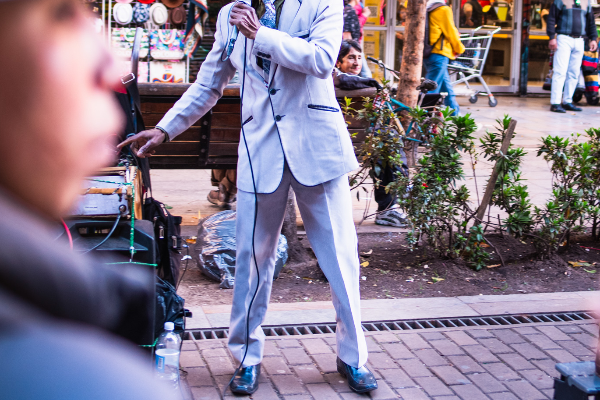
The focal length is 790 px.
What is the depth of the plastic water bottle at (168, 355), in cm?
358.0
